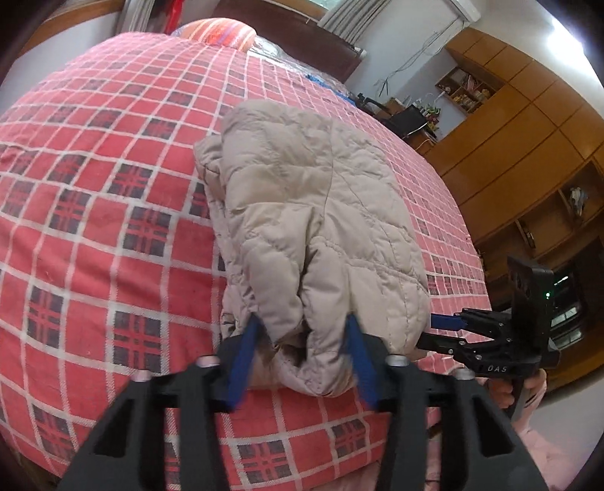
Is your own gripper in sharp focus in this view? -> No, the gripper at the bottom of the view is blurry, while the scene beyond it is clearer.
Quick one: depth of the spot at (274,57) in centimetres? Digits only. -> 156.9
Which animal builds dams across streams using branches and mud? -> The beaver
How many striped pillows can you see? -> One
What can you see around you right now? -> I can see a puffy garment on a checked cloth, a striped pillow, wooden cabinets with shelves, a curtain, and a hand holding another black gripper.
